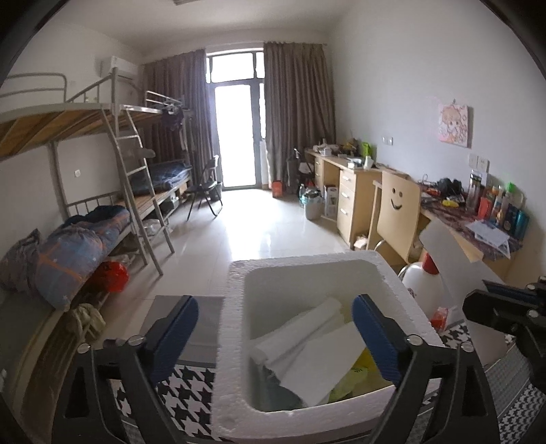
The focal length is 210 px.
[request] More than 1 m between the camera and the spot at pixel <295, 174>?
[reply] Yep
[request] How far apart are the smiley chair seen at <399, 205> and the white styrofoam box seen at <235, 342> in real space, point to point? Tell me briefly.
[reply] Straight line: 1.090 m.
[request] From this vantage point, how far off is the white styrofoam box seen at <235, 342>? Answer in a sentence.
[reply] I'd say 0.131 m.
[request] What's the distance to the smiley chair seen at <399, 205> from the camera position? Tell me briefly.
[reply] Looks like 0.948 m.
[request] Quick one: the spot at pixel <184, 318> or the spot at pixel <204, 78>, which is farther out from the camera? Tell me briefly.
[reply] the spot at pixel <204, 78>
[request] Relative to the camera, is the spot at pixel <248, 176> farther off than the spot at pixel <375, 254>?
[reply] Yep
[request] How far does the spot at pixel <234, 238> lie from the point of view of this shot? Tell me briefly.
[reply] Around 2.098 m.
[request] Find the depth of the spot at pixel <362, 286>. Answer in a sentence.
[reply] I'd estimate 0.222 m.
